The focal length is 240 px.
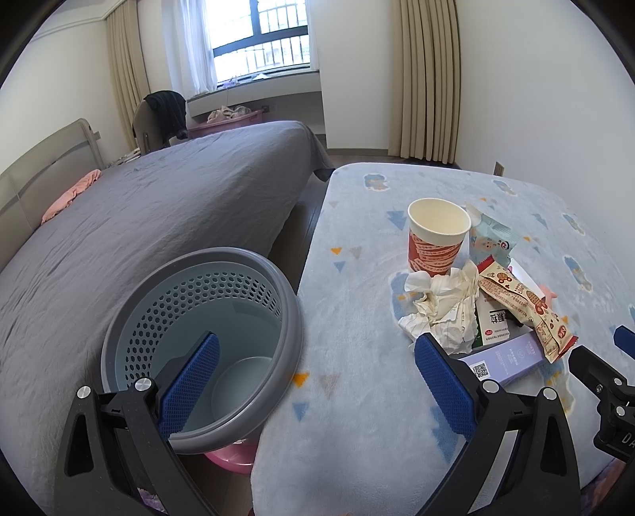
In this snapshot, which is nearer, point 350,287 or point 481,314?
point 481,314

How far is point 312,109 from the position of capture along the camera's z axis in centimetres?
206.8

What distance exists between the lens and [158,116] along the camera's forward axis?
130.3cm

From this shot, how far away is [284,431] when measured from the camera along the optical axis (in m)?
0.164

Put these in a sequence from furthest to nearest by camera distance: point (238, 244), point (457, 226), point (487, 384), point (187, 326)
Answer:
point (238, 244) > point (187, 326) > point (457, 226) > point (487, 384)

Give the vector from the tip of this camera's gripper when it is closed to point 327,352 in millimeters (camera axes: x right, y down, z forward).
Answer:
(8, 46, 86)

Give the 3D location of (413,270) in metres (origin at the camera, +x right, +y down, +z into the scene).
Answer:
(0.112, 0.006, 0.272)

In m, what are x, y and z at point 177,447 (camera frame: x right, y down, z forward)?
(-0.117, 0.151, 0.134)

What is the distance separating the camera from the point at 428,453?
0.136 m

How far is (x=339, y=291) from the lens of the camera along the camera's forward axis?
10.61 inches

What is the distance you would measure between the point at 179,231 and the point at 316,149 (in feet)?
2.758

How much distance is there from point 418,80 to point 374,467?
6.300 feet

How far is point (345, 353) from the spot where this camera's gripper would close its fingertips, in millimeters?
99

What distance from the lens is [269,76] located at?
6.171 ft

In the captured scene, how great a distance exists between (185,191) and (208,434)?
0.519 metres

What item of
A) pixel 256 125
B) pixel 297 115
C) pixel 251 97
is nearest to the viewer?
pixel 256 125

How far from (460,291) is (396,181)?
0.353 meters

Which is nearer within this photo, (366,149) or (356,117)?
(356,117)

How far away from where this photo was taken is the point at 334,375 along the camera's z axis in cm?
19.9

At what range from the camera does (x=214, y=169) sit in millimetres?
581

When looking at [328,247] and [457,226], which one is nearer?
[457,226]

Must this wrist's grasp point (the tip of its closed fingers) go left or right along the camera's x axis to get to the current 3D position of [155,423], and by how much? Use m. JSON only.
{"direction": "left", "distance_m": 0.046}

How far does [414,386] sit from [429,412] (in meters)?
0.029

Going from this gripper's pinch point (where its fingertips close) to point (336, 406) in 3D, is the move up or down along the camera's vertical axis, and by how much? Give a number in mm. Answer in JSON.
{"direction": "down", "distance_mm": 82}

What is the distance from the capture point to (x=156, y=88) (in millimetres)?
1545

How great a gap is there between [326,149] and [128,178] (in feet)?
5.073

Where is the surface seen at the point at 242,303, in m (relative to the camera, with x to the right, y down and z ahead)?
(-0.120, 0.060, 0.370)
